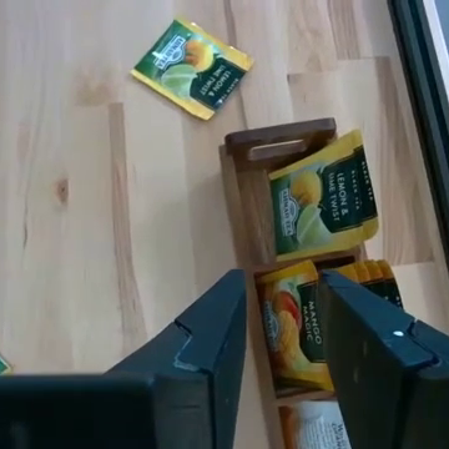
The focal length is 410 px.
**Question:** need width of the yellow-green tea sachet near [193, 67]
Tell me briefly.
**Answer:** 75 millimetres or so.

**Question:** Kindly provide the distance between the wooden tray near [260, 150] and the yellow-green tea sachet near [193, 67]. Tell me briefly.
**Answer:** Looks like 108 millimetres.

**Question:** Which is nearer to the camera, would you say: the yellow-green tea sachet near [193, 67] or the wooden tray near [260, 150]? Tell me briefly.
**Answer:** The wooden tray sits closer.

